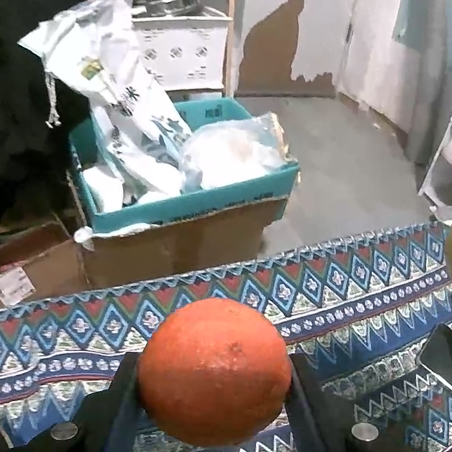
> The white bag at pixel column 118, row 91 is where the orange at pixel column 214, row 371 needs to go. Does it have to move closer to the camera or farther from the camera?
farther
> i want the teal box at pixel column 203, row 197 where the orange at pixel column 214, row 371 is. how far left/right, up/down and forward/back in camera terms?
right 1.2 centimeters, down 13.1 centimeters, back 44.8 centimeters
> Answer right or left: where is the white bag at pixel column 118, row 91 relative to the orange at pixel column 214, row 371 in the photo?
left
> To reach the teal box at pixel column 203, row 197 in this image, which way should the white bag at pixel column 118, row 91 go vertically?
down
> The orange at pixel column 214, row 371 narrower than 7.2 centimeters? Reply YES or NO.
YES
